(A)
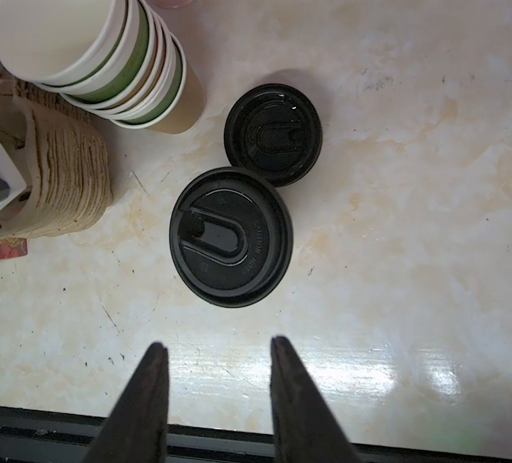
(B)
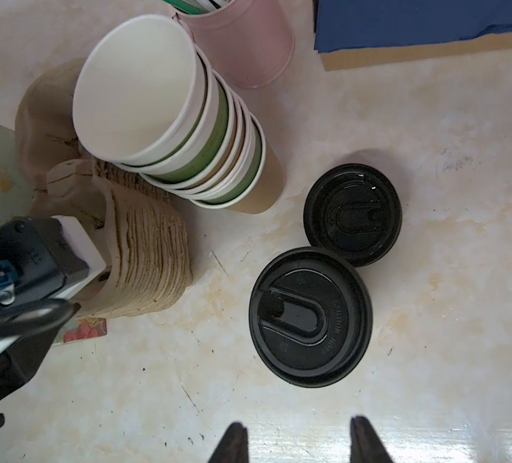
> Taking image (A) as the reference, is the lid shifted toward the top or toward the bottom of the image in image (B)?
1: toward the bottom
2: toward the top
1
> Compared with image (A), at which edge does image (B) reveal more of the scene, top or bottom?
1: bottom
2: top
2
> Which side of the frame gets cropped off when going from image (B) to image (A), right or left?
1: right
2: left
2
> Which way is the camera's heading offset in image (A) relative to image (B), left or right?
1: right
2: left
1
